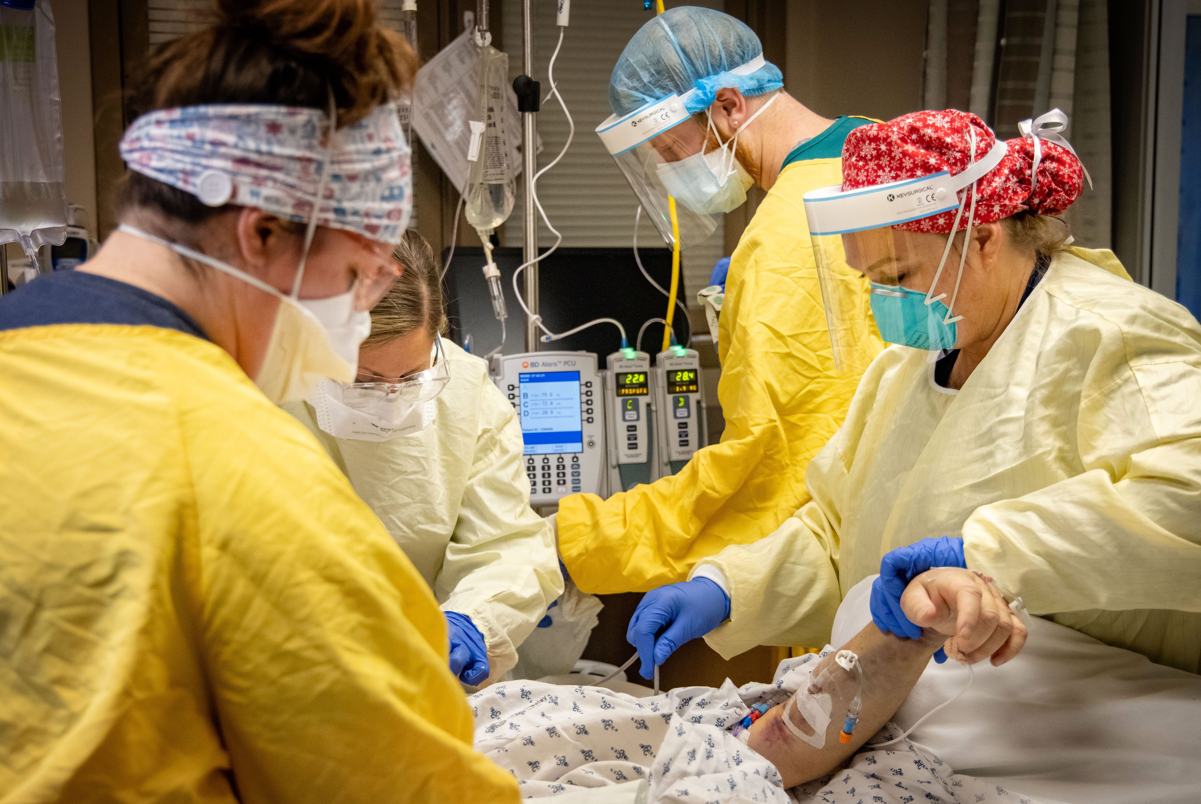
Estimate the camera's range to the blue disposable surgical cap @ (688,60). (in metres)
1.560 m
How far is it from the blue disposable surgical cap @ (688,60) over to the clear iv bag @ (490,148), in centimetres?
41.2 cm
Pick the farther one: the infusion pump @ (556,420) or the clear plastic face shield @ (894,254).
the infusion pump
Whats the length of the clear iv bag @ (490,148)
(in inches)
11.6 in
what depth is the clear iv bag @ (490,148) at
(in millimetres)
1853 mm
